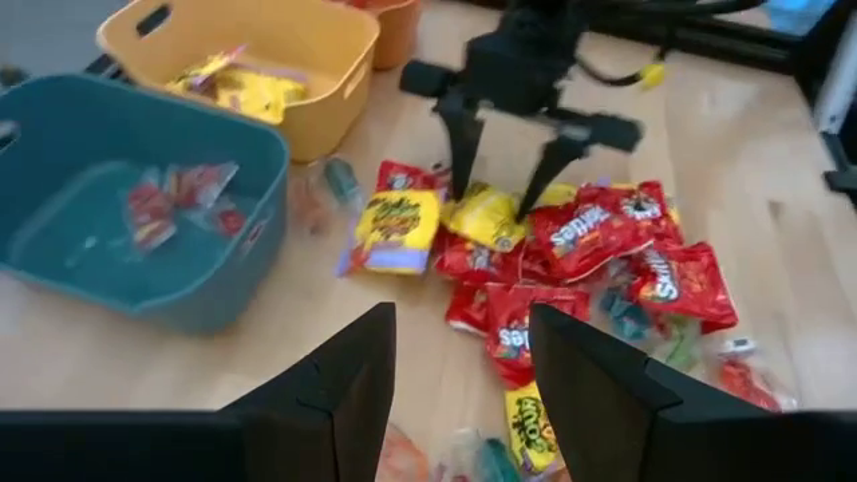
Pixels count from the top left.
For the fingertips to be even with the yellow packet at <477, 218>, the arm must advance 23 cm.
Laterally, the yellow bin at <308, 35> lies away from the gripper tips by 13 cm left.
The left/right gap between the gripper fingers and the red packet at <676, 285> measures 17 cm right.
The horizontal offset in the image from the tool tip to the teal bin at <90, 131> is 28 cm left.
In the tool frame, the up-or-down offset from the tool line to the yellow bin at <308, 35> is 10 cm up.
The camera sees the teal bin at <90, 131> at a depth of 33 cm.
Counting only the direction the gripper points, the red packet at <676, 285> is ahead of the jaw tips by 19 cm.
